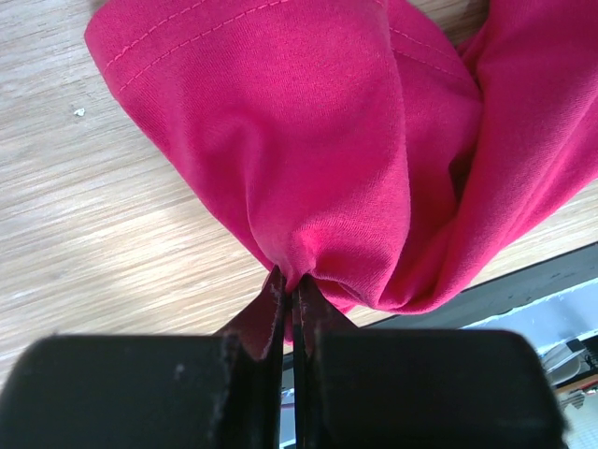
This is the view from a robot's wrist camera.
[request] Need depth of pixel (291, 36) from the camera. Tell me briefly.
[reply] 9.4 centimetres.
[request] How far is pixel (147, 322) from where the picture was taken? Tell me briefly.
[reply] 24.3 centimetres.
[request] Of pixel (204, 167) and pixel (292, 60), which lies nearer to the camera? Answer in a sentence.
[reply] I'd say pixel (292, 60).
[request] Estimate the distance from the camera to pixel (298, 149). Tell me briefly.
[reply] 11.1 centimetres.
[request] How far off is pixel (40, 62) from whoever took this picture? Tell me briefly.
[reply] Roughly 11.1 centimetres from the viewpoint.
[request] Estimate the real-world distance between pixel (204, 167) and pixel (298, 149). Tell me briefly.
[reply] Close to 3.4 centimetres.
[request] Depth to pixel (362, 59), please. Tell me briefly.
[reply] Estimated at 9.6 centimetres.
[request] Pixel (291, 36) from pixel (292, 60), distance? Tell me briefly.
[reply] 0.6 centimetres or so.
